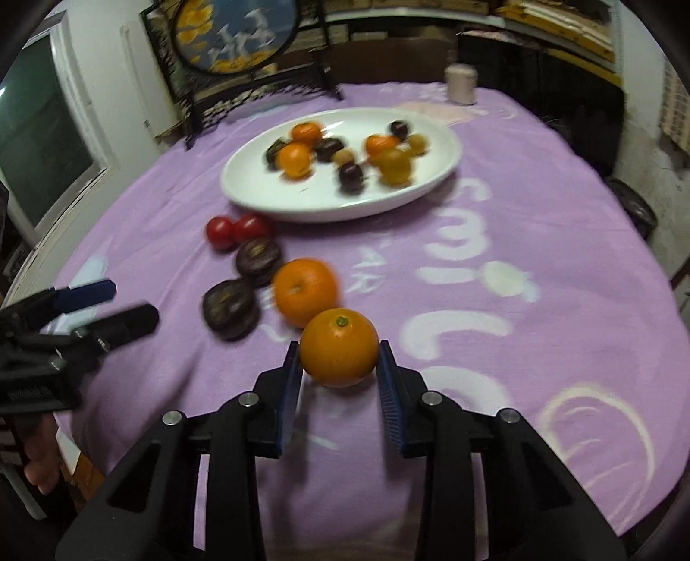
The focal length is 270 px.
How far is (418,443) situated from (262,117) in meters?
0.656

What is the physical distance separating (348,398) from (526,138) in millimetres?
425

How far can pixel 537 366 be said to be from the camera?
0.118 meters

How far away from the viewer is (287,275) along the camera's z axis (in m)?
0.147

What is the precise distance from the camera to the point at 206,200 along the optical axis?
0.288 meters

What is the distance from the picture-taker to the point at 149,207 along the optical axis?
1.042 feet

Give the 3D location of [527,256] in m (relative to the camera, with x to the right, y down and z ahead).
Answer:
(0.141, -0.019, 0.166)

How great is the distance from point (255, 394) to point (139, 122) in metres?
1.653

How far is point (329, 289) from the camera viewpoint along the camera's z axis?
0.145m

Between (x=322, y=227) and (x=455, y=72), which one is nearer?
(x=322, y=227)

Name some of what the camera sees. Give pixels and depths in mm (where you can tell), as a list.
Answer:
- white oval ceramic plate [436, 173]
- glossy orange fruit [340, 353]: 102 mm

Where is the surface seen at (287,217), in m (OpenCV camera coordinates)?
(-0.041, -0.050, 0.198)

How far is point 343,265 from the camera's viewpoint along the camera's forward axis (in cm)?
18.9

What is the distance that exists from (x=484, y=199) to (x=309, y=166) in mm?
176

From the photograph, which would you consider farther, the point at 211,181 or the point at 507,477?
the point at 211,181

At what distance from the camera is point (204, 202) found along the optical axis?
11.16 inches

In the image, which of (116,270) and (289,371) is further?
(116,270)

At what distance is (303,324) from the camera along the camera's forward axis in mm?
146
